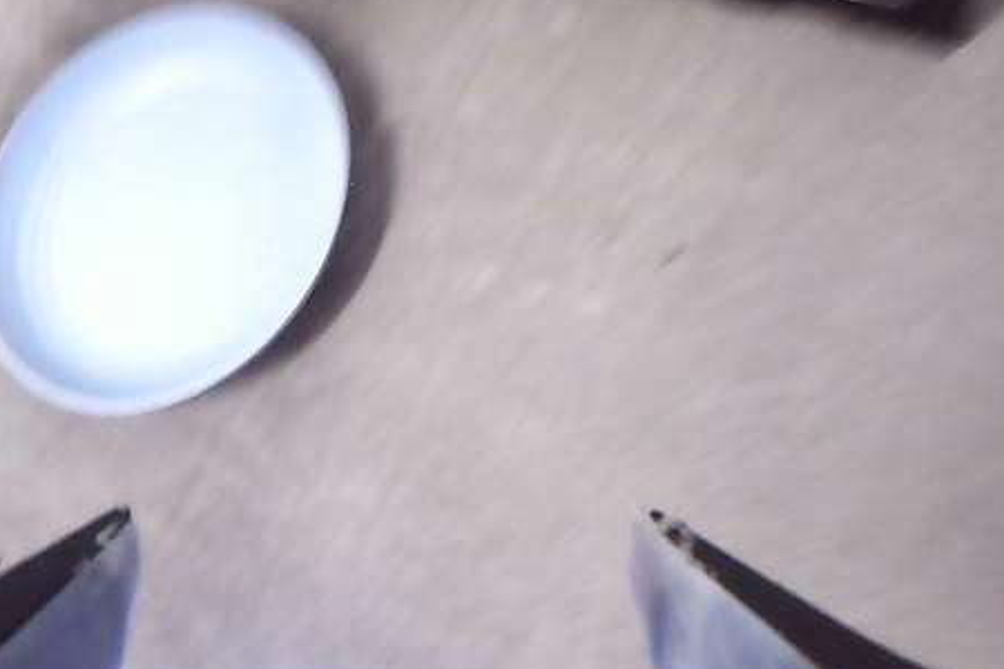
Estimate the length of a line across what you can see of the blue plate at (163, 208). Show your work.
Actual size ≈ 20.2 cm
Opposite edges: (62, 407), (260, 12)
Size in pixels = √((260 − 62)² + (407 − 12)²) = 442 px
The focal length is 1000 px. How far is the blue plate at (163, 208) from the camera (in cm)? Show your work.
Distance = focal length × actual size / size in pixels = 1000 × 20.2 / 442 = 45.7 cm
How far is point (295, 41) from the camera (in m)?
0.456
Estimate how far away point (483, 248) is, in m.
0.421
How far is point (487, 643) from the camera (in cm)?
37.3
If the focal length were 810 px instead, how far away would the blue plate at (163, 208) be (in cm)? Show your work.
Distance = focal length × actual size / size in pixels = 810 × 20.2 / 442 = 37.0 cm
